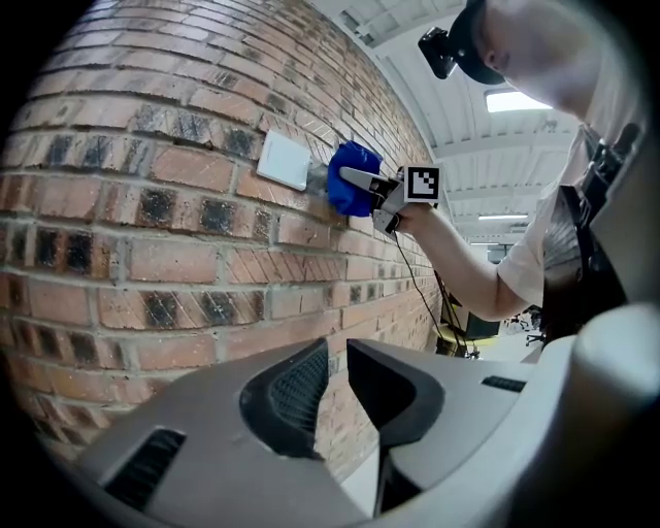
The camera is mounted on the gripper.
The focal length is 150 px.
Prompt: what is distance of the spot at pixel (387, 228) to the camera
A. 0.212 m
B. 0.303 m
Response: B

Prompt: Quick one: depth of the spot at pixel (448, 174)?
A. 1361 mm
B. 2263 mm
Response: B

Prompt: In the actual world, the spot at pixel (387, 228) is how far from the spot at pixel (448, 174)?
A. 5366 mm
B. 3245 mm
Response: B

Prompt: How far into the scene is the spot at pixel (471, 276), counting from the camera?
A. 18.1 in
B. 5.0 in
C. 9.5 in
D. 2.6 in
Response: C

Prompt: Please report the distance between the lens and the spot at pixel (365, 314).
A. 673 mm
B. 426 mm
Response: B

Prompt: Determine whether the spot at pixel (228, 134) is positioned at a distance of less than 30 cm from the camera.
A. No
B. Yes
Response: B

